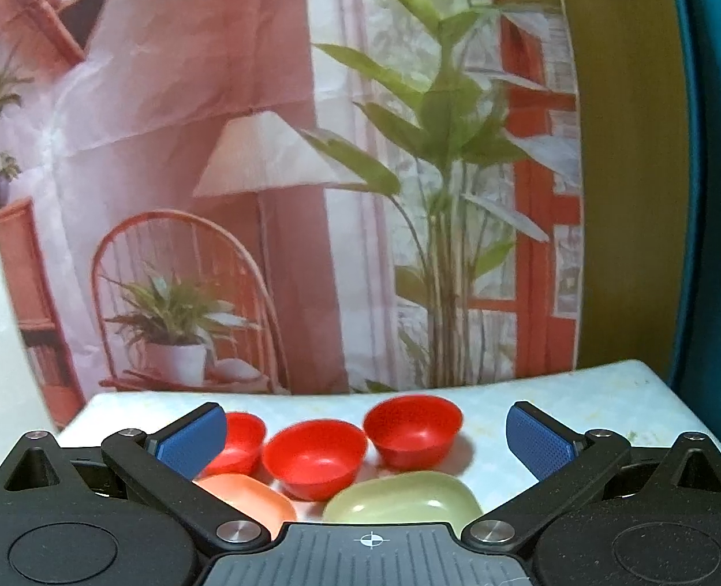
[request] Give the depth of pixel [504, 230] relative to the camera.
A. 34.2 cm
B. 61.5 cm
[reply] B.
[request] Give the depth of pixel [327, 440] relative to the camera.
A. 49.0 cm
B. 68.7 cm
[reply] A.
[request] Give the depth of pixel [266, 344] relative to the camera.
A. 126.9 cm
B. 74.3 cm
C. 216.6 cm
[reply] B.
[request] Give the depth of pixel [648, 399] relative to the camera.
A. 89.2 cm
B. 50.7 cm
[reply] B.
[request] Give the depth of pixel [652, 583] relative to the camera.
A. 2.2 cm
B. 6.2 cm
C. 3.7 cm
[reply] C.
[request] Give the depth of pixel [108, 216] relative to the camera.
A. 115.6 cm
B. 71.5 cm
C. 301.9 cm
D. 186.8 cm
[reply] B.
